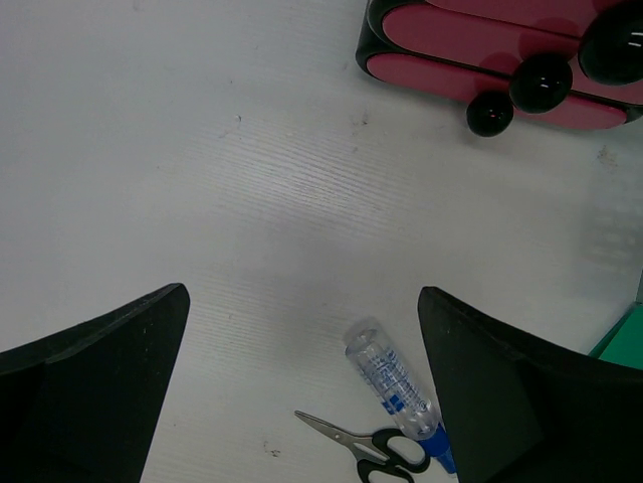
how much do we shift the wrist sideways to center the fingers on the blue cap
A. right by 9.7 centimetres
B. left by 9.7 centimetres
Answer:
A
Distance from the end of the fingers to the scissors, please.
A. 35.7 centimetres
B. 24.2 centimetres
Answer:
B
